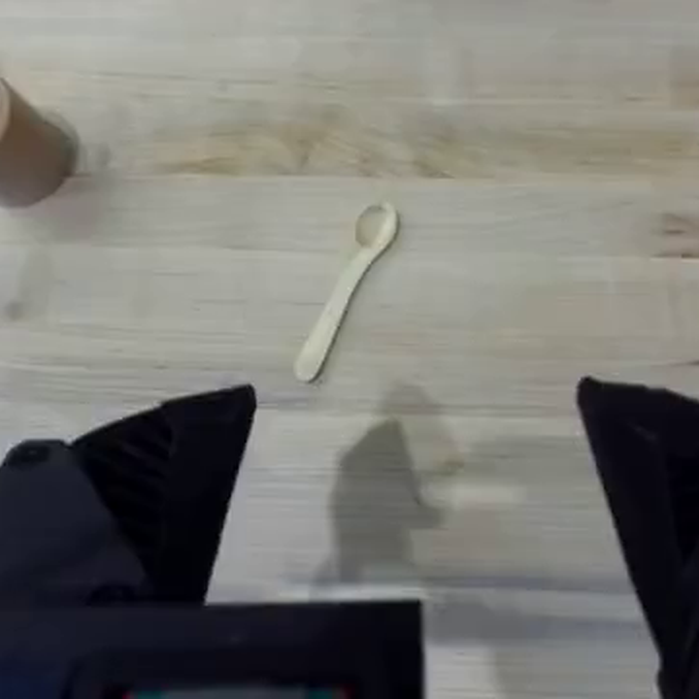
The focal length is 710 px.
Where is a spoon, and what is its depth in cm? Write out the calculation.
Location: (377, 220)
Edge pixels: (301, 380), (388, 204)
Apparent span = √((388 − 301)² + (380 − 204)²) = 196 px
Actual span ≈ 11.1 cm
Depth = focal length × actual span / apparent span = 710 × 11.1 / 196 = 40.2 cm
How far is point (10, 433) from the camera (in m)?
0.390
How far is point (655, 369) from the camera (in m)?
0.383
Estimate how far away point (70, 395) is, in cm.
39.3
